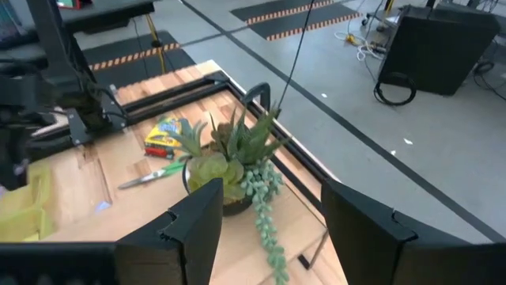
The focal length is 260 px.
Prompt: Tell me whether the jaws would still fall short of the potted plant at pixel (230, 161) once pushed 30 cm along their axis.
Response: Nope

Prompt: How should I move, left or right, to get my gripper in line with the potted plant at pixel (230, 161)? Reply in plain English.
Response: Relative to my fingers, the potted plant at pixel (230, 161) is on my left.

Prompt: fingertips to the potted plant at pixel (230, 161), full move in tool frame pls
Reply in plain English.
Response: In gripper coordinates, the offset from the fingertips to the potted plant at pixel (230, 161) is 3.5 cm to the left, 7.4 cm down and 18.8 cm forward.

